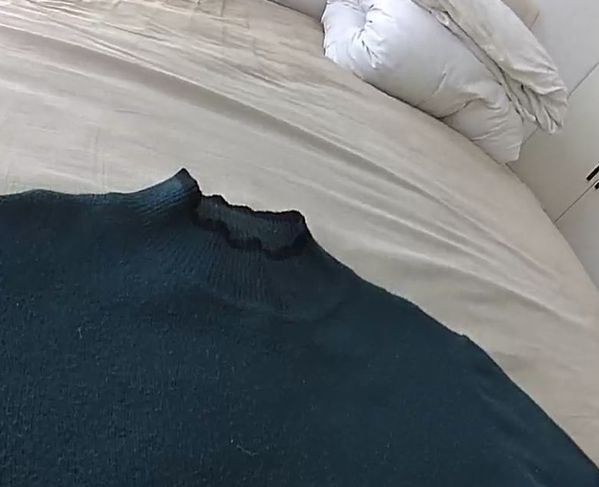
Identify whichever of the bed at x=45, y=99 and the folded white duvet at x=446, y=37 lies farther from the camera. Use a full sentence. -> Of the bed at x=45, y=99 and the folded white duvet at x=446, y=37, the one with the larger depth is the folded white duvet.
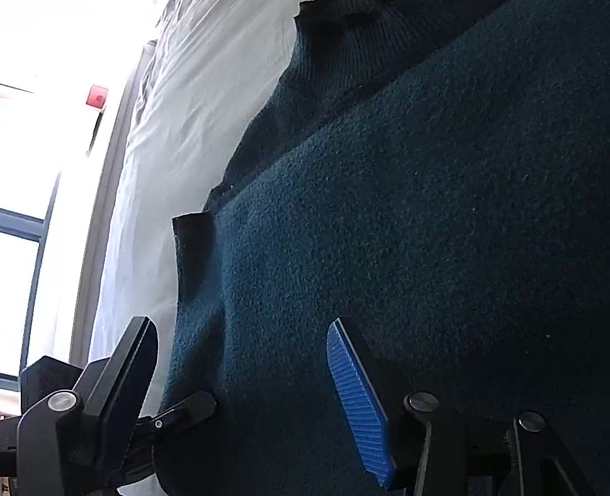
Identify whichever of pixel x=80, y=63 and pixel x=101, y=411 lies farther from the camera. Use a full sentence. -> Of pixel x=80, y=63 and pixel x=101, y=411, the one with the larger depth is pixel x=80, y=63.
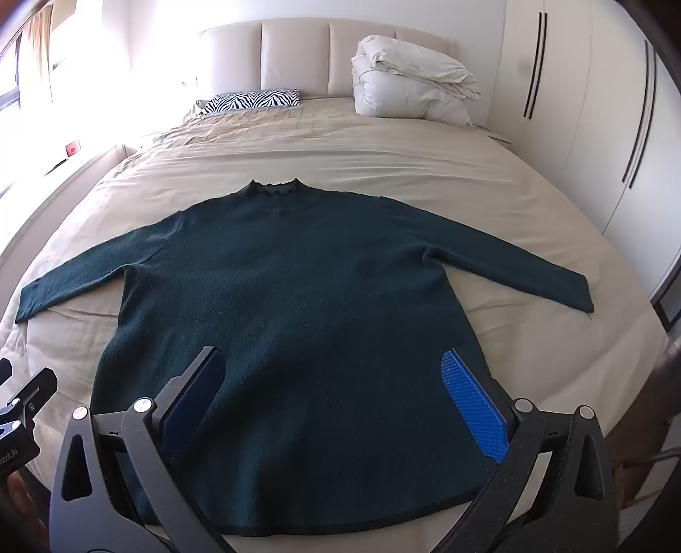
Identify whichever of the dark green sweater at x=298, y=306 and pixel x=499, y=120 lies farther from the camera. Use a full sentence. -> Of the dark green sweater at x=298, y=306 and pixel x=499, y=120, the one with the larger depth is pixel x=499, y=120.
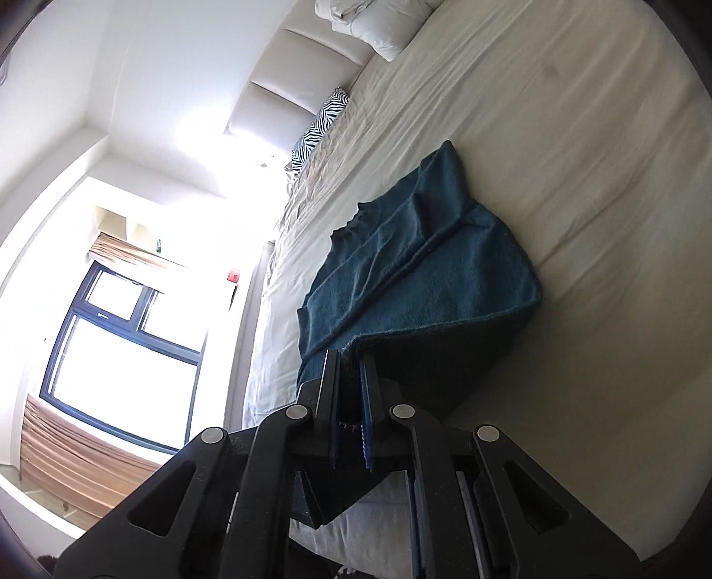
Identify whichever of the garment at x=427, y=276 and pixel x=539, y=417 lies farther from the camera. Use a full sentence. -> Of the garment at x=427, y=276 and pixel x=539, y=417, the one with the larger depth is the garment at x=427, y=276.
